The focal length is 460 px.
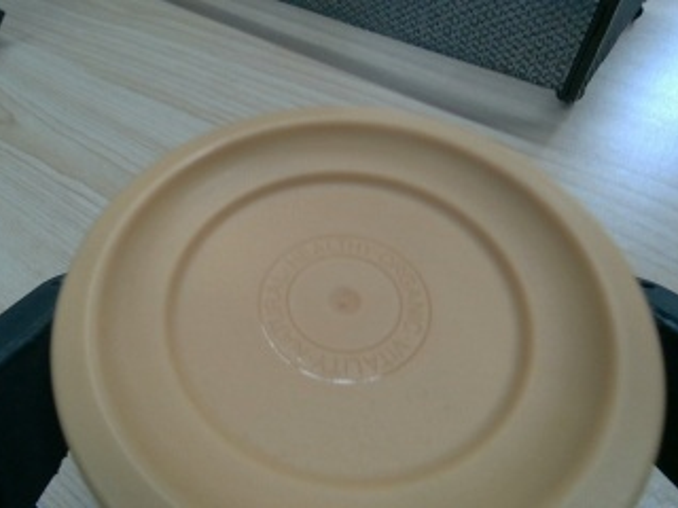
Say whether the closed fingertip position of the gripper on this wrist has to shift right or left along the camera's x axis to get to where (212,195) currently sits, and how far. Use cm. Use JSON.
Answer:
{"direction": "left", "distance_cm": 2.0}

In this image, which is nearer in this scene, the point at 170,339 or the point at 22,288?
the point at 170,339

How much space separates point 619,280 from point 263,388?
1.98 inches

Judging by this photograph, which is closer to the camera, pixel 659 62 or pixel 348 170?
pixel 348 170

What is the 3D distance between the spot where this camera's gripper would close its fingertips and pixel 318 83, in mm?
173

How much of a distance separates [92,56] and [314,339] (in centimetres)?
28.0

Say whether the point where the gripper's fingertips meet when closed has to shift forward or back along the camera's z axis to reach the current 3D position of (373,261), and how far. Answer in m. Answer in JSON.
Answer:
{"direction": "back", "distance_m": 0.038}

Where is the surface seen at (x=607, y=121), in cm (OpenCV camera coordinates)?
(13.3, -6.6, 24.1)

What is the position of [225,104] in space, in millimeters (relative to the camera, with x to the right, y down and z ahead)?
(-60, -79, 238)

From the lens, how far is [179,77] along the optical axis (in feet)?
0.830

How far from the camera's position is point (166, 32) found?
0.286 metres

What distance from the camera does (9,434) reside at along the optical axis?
5.9 cm

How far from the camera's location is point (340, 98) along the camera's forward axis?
245 mm

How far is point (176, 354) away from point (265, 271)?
1.9cm

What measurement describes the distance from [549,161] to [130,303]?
20.4 centimetres

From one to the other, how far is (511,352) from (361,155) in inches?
1.64

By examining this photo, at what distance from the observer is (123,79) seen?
250 millimetres

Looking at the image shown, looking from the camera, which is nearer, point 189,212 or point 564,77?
point 189,212

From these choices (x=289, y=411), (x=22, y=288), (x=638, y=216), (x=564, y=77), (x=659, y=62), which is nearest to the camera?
(x=289, y=411)

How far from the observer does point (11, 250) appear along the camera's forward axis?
6.69 inches

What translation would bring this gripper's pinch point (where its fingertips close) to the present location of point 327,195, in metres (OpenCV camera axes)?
(-0.001, -0.017, -0.031)

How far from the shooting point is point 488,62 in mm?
236

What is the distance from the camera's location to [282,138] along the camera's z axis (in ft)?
0.273

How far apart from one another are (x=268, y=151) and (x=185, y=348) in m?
0.038

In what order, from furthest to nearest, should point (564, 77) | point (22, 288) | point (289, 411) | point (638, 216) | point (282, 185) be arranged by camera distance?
point (564, 77), point (638, 216), point (22, 288), point (282, 185), point (289, 411)

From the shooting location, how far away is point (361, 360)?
0.216ft

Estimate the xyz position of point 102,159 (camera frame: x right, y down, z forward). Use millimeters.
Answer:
(-111, -44, 206)
